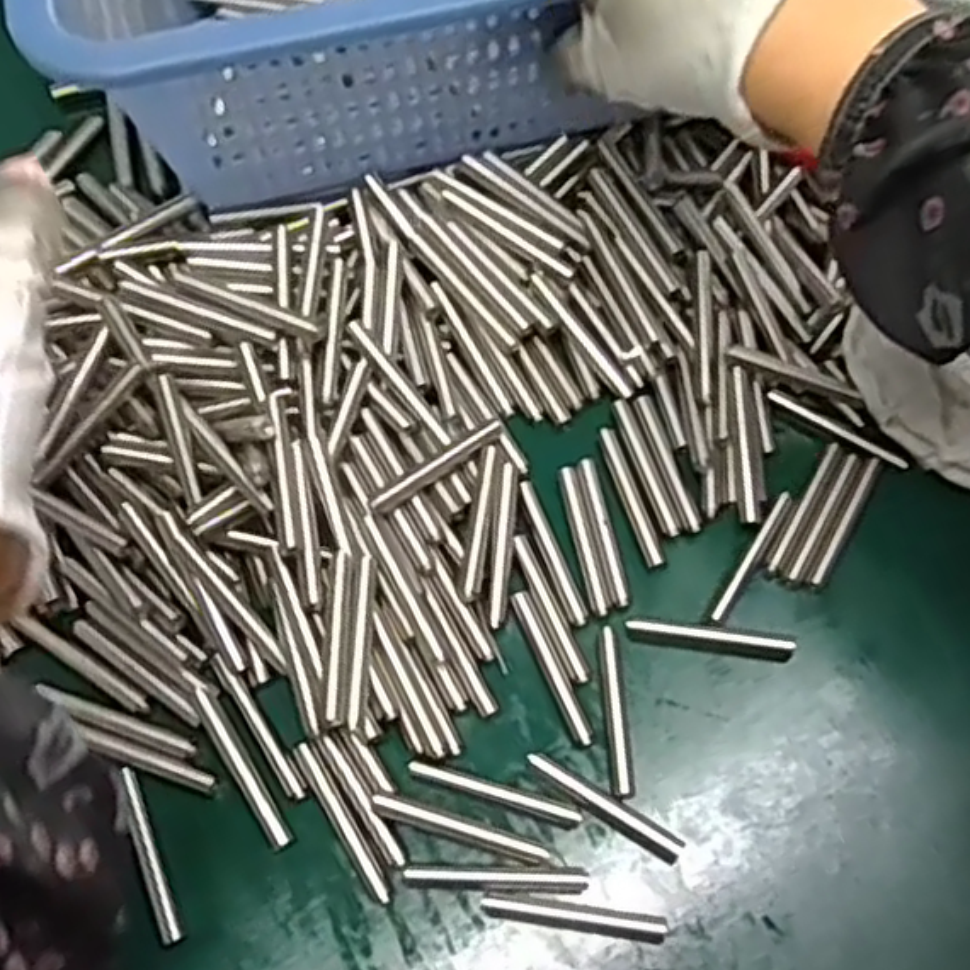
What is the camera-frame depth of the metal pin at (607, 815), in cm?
34.6
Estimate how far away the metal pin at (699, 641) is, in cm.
36.8
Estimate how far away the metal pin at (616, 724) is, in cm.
35.8
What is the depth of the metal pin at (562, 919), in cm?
33.5
